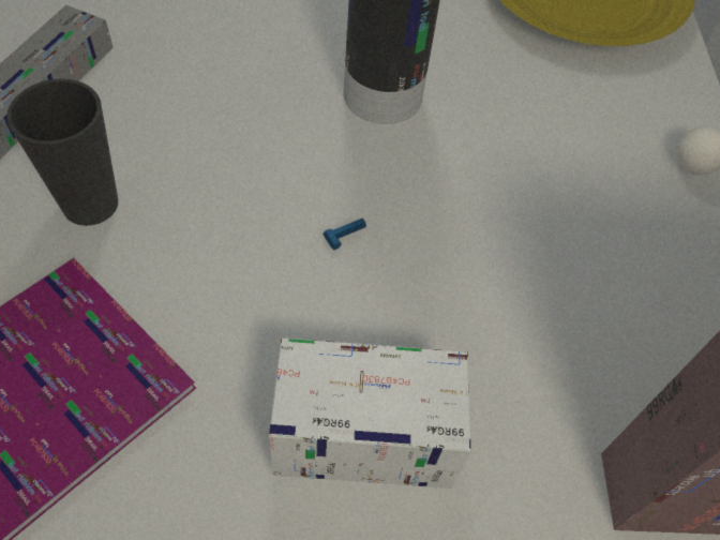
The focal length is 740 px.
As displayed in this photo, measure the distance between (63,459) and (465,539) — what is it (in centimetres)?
27.1

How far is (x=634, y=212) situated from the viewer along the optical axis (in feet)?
2.141

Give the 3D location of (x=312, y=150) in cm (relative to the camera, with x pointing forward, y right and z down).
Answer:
(67.0, -4.3, -10.8)

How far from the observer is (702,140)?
651mm

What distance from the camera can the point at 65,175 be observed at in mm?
547

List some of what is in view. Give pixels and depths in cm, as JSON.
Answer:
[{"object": "cup", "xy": [70, 159], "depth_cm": 53.3}, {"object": "box", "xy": [370, 414], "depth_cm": 45.5}, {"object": "hex key", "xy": [342, 231], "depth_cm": 61.2}]

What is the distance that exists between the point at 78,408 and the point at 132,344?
0.058m

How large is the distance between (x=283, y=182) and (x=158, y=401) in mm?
224

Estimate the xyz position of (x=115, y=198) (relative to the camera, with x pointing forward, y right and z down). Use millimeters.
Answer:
(610, -202, -59)

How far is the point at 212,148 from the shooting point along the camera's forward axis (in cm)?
66.4

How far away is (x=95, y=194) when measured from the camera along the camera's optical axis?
0.580 meters

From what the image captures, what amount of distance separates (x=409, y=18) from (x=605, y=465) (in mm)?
370

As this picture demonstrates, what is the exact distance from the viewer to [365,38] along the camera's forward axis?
0.620 meters

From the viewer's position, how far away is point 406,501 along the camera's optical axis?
0.501 m

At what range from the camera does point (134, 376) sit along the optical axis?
0.527 m
